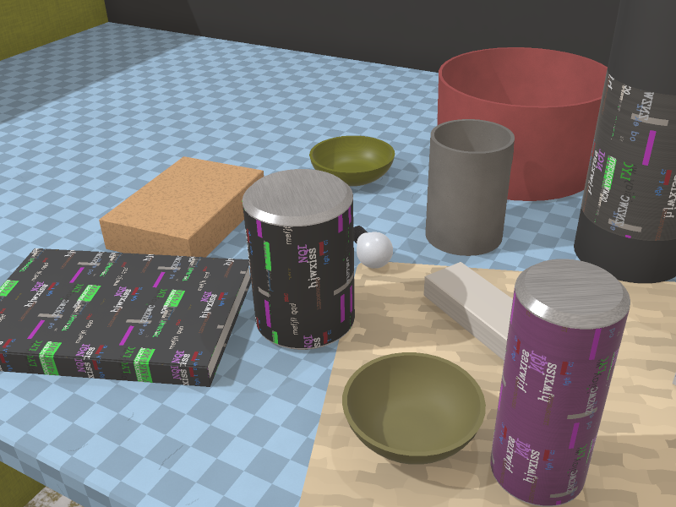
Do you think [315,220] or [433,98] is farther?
[433,98]

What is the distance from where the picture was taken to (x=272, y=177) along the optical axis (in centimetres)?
49.0

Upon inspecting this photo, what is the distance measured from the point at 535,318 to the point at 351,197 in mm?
177

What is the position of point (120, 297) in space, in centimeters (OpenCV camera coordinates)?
(-16.3, 3.3, 53.3)

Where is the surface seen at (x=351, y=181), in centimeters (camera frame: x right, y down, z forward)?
(1.3, -7.0, 68.4)

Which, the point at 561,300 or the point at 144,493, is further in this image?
the point at 144,493

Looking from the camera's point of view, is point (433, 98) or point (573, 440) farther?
point (433, 98)

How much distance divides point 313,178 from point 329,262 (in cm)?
6.2

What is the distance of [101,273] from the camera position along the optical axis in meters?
0.560

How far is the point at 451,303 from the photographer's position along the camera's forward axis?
524 mm

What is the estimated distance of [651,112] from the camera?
19.29 inches

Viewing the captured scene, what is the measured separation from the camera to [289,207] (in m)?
0.454

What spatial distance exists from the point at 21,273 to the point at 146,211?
11.2cm

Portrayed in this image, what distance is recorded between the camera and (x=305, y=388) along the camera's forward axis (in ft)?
1.553

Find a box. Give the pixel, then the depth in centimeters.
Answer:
[181,209], 61.5 centimeters

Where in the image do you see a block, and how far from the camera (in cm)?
[471, 304], 51.2 cm

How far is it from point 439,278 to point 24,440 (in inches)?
12.02

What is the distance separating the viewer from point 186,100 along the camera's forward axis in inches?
36.05

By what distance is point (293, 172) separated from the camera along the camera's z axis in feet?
1.623
